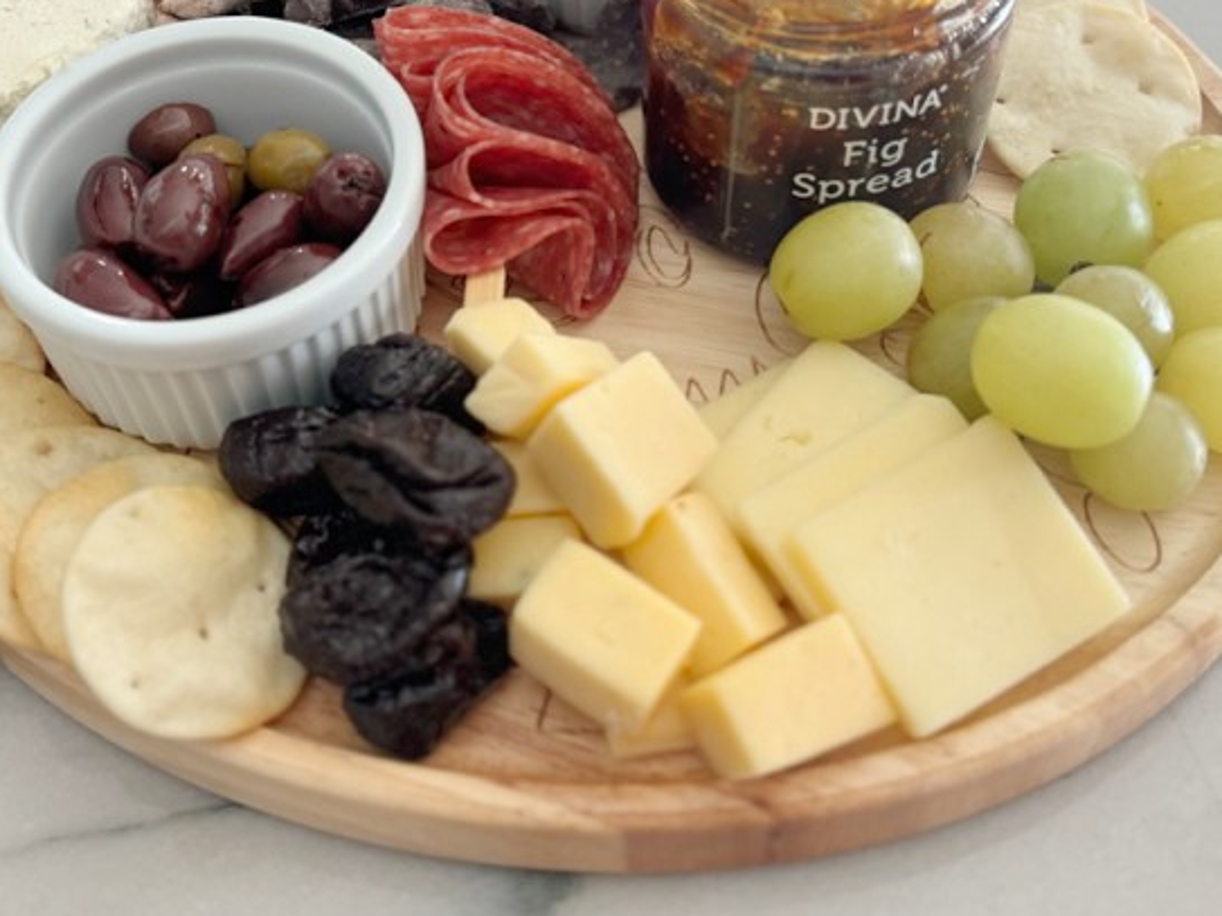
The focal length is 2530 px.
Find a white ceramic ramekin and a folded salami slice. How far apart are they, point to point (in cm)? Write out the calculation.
White ceramic ramekin: pixel (244, 109), depth ≈ 49.8 cm
Folded salami slice: pixel (516, 156), depth ≈ 47.8 cm
Difference in the image plane ≈ 5.3 cm
Depth difference = 49.8 - 47.8 = 2.0 cm
Distance = √(difference in the image plane² + depth difference²) = √(5.3² + 2.0²) = 5.7 cm
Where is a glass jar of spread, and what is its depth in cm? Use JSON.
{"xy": [829, 50], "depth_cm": 44.7}
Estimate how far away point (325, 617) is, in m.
0.42
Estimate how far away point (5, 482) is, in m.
0.45
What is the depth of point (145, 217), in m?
0.46
